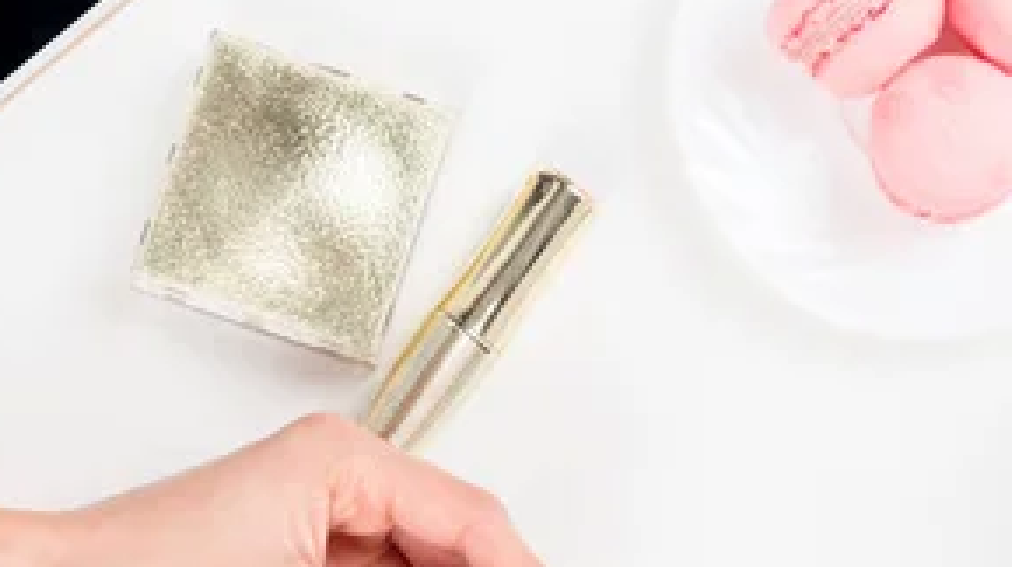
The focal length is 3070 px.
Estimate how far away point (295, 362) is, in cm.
81.3
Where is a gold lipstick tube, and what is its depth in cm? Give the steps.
Location: (477, 313)
Endpoints: (386, 439), (572, 183)
Span in the image = √((572 − 386)² + (439 − 183)²) = 316 px
Real span ≈ 8.1 cm
Distance from the camera = focal length × real span / span in the image = 3070 × 8.1 / 316 = 78.7 cm
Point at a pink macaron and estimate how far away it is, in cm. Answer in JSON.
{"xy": [859, 15], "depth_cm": 75.3}
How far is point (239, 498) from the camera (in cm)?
75.0
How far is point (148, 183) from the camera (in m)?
0.812
